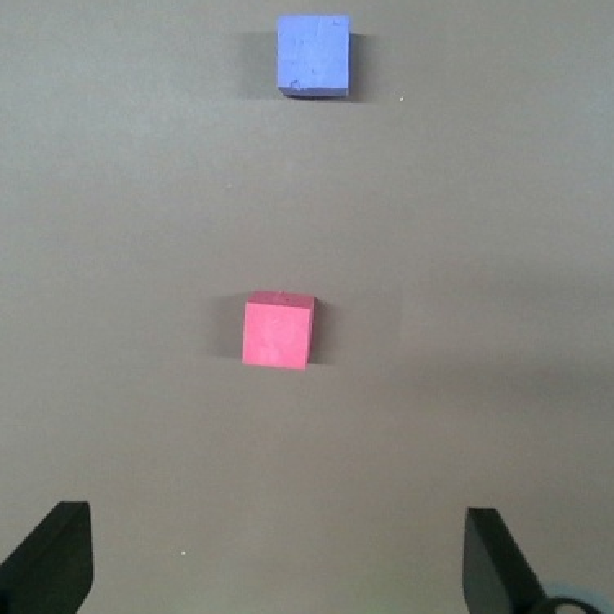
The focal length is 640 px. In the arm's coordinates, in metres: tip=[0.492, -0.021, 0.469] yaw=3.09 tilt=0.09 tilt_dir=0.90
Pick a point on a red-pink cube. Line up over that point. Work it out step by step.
Red-pink cube: at (276, 330)
Where the gripper would land: (332, 291)
Error right in the picture ≈ -0.051 m
Error up in the picture ≈ -0.028 m
Picture right, in the arm's axes = (cos(yaw), sin(yaw)) = (cos(3.09), sin(3.09)) = (-0.999, 0.052)
Picture up, in the arm's axes = (-sin(yaw), cos(yaw)) = (-0.052, -0.999)
Move = error right * picture right + error up * picture up = -0.051 * (-0.999, 0.052) + (-0.028) * (-0.052, -0.999) = (0.052, 0.025) m
Target = tip + move = (0.492, -0.021) + (0.052, 0.025) = (0.544, 0.004) m
Distance to move = sqrt(0.052^2 + 0.025^2) = 0.058 m
Lined up before the move (within 0.02 m)? 0.058 >= 0.02, so no
